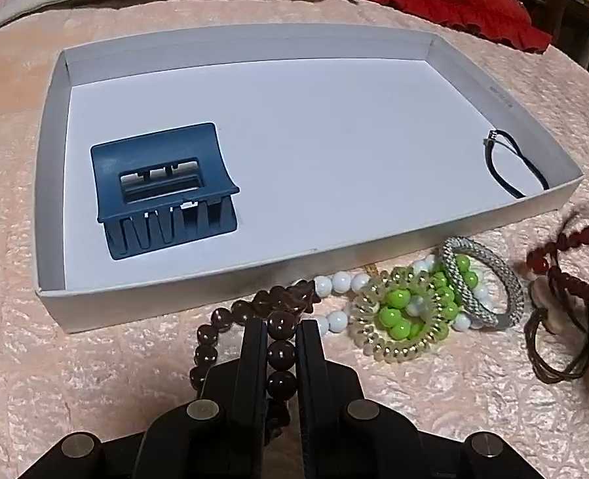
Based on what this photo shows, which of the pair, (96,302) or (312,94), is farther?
(312,94)

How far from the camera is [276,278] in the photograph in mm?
166

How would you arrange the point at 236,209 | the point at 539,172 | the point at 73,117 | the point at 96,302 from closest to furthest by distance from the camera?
the point at 96,302 → the point at 236,209 → the point at 73,117 → the point at 539,172

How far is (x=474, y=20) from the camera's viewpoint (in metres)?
0.463

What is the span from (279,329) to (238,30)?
0.249 metres

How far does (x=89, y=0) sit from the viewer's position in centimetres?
34.9

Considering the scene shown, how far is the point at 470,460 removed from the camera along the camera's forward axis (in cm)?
6.2

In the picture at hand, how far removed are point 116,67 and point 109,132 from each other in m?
0.070

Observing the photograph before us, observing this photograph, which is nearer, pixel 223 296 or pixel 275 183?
pixel 223 296

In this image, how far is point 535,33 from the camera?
500mm

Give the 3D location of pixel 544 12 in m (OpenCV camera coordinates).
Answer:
(0.741, -0.661, 0.879)

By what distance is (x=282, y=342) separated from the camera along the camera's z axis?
4.72 inches

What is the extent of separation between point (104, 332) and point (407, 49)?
349mm

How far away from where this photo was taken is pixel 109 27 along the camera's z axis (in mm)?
322

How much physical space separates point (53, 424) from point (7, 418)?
0.022 m

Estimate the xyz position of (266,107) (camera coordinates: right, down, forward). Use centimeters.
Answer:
(-1.8, -9.0, 26.4)

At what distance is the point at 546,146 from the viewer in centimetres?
26.5

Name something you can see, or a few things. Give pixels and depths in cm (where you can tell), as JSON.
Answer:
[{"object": "silver bangle", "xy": [483, 285]}, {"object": "green bead ring", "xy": [403, 311]}, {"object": "brown bead bracelet", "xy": [277, 327]}, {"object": "white tray", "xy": [54, 176], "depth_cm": 18.1}, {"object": "black hair tie", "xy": [512, 163]}, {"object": "dark cord", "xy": [561, 354]}]
